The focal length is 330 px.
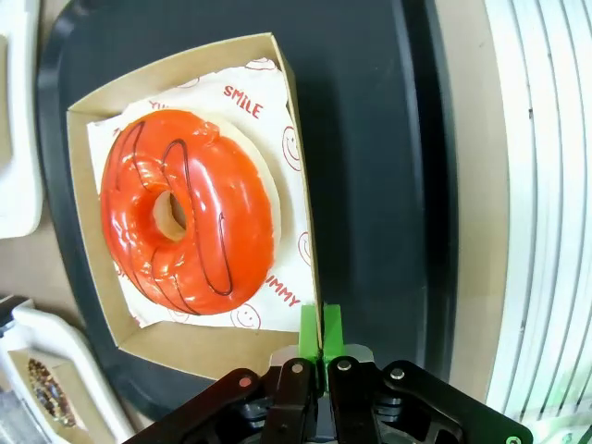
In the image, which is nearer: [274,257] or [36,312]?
[274,257]

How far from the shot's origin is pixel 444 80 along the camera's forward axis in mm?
130

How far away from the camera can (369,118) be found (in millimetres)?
148

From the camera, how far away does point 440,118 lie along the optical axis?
138 mm

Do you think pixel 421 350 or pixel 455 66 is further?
pixel 421 350

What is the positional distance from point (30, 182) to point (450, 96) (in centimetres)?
28.8

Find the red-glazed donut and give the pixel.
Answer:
[190, 223]

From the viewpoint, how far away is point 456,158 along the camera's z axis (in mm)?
142

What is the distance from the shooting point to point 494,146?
0.137m

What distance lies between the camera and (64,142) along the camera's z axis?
0.651ft

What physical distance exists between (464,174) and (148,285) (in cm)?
16.5

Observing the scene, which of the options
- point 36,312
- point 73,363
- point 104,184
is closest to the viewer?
point 104,184

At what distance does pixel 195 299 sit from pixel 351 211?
8.6cm

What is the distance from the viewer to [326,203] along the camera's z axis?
0.539 feet

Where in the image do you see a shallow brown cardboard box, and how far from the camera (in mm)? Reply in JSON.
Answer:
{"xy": [186, 338], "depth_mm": 186}

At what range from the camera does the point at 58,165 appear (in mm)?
201

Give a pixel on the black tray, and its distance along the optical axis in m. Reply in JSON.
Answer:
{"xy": [370, 139], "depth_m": 0.151}

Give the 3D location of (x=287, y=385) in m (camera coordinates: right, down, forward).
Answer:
(-0.005, 0.044, 0.094)

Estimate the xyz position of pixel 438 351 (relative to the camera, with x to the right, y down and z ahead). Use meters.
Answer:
(0.076, 0.063, 0.168)

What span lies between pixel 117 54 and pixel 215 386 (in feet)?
0.662
